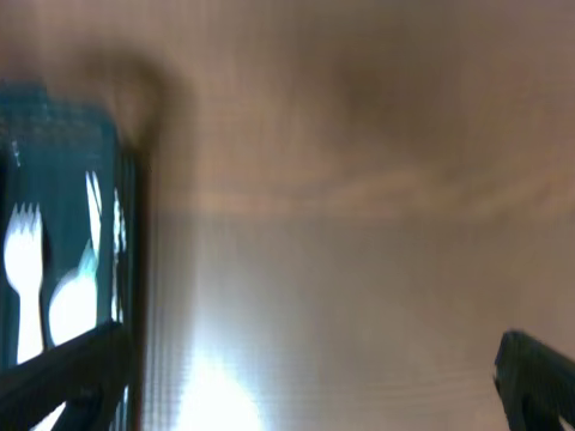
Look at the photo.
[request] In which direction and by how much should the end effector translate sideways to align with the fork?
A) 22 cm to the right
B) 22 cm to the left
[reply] B)
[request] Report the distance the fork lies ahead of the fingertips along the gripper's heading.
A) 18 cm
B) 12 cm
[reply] A)
